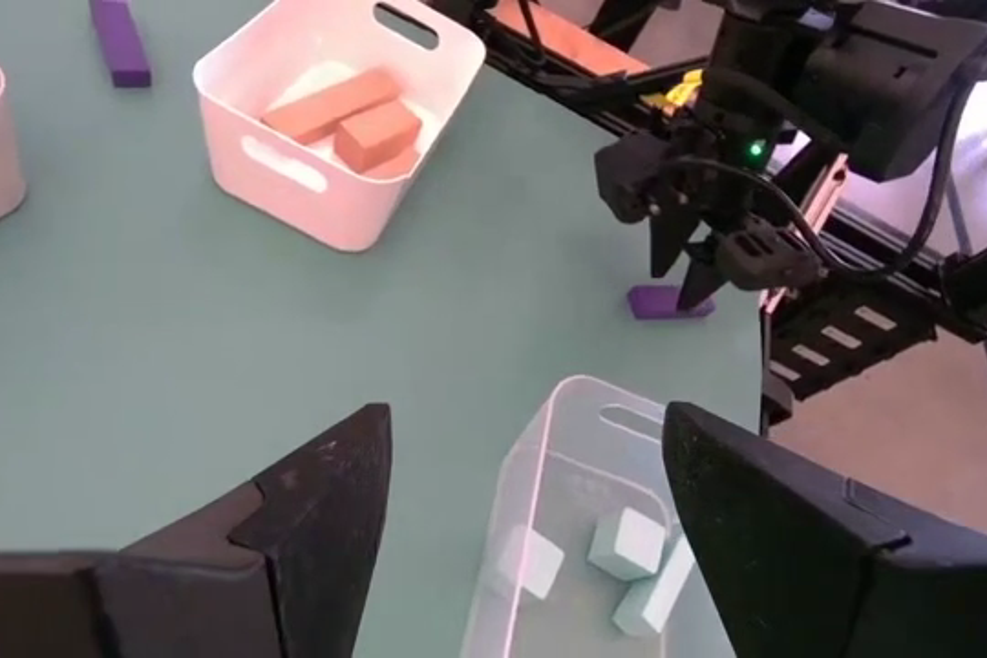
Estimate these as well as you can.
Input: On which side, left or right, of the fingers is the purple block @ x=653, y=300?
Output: right
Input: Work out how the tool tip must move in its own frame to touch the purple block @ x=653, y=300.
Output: right: 13.3 cm, down: 8.0 cm and forward: 35.9 cm
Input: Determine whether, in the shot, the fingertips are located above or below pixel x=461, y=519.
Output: above
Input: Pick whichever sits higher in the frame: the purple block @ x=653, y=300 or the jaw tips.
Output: the purple block @ x=653, y=300
